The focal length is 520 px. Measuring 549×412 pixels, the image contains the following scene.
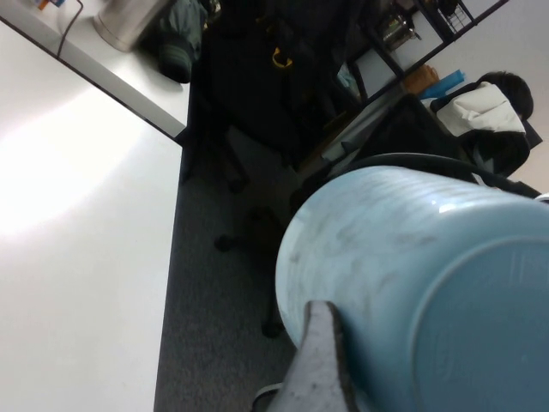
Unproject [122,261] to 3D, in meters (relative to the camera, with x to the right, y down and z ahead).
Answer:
(-0.187, 0.061, 0.654)

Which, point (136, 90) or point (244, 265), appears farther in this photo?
point (244, 265)

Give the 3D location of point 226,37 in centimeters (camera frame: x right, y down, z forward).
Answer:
(-15.2, -60.4, 179.0)

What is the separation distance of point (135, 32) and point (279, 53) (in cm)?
108.8

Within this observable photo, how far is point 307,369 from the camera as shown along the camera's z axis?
0.272 ft

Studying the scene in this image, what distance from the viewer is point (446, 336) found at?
0.098 m

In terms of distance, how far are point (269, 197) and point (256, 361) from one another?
94.2 centimetres

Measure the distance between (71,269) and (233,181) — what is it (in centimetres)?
158.2

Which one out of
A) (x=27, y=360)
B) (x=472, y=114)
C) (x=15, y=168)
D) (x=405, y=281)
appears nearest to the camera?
(x=405, y=281)

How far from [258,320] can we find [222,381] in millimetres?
345

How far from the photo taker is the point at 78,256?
0.607m

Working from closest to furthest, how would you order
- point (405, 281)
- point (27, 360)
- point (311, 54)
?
point (405, 281) < point (27, 360) < point (311, 54)

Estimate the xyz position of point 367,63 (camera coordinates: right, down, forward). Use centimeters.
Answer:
(45.5, -70.5, 246.0)

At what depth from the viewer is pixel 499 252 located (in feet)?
0.326

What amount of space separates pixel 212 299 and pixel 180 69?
98.4 centimetres

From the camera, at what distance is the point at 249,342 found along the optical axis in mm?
1757

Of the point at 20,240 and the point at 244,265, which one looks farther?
the point at 244,265

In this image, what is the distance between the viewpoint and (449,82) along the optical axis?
6.728 ft

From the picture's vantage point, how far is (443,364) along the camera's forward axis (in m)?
0.098

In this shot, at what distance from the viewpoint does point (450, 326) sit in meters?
0.098

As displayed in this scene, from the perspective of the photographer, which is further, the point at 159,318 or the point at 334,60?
the point at 334,60

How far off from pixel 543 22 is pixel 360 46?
85.8cm

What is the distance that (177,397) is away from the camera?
140.1 cm
